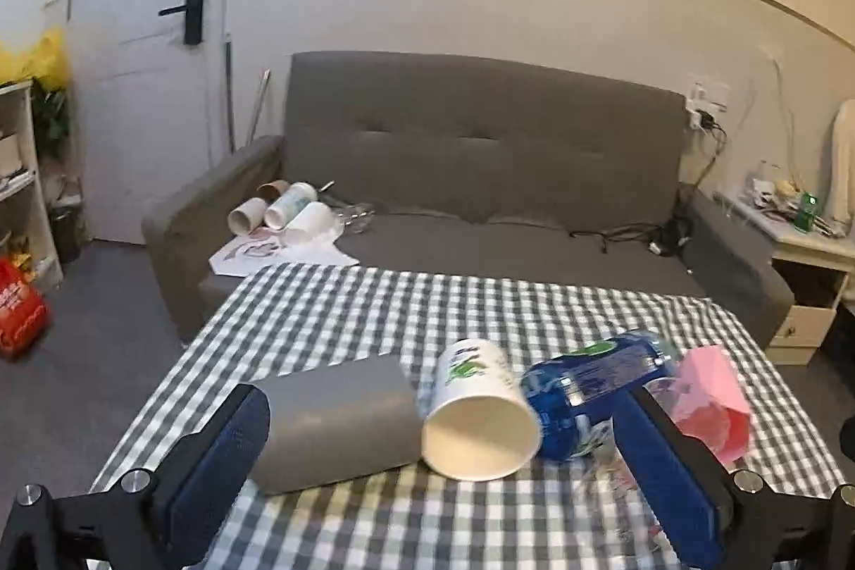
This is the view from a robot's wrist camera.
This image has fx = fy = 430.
Which vertical edge of the picture, right or left, is furthest from the blue bottle at (571, 388)? left
Is more or less of the blue bottle at (571, 388) found on the photo's right half than on its left half? more
